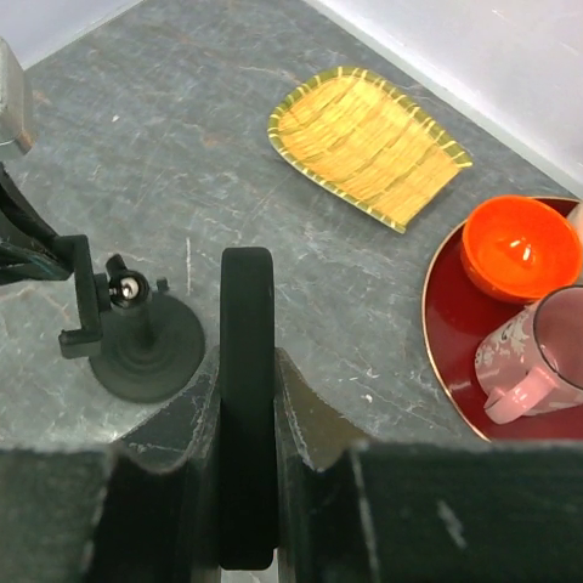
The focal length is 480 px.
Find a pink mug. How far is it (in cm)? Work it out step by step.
Location: (572, 351)
Edge pixels: (547, 295), (574, 405)
Size in the image = √((574 - 547)² + (405 - 295)²) = 113 px
Physical size ≈ 8.7 cm
Distance = focal length · physical size / size in the image = 480 · 8.7 / 113 = 37.0 cm
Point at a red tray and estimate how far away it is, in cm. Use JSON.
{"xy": [459, 315], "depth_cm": 48.4}
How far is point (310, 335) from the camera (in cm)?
48.4
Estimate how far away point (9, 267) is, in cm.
28.2
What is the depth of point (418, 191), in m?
0.523
